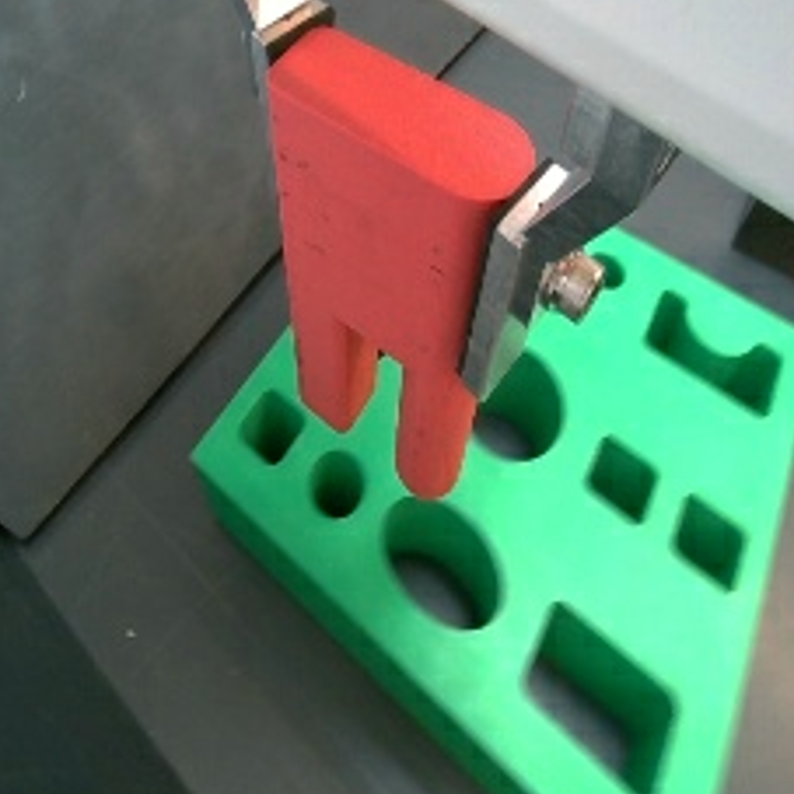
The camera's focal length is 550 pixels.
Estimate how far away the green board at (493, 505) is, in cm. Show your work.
True size: about 25.8 cm
Edges: (200, 441), (770, 566)
Apparent size = sqrt((770 - 200)^2 + (566 - 441)^2) = 584 px
Distance = focal length * true size / apparent size = 550 * 25.8 / 584 = 24.3 cm
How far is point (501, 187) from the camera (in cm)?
11.1
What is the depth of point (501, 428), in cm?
31.9
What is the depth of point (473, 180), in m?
0.112
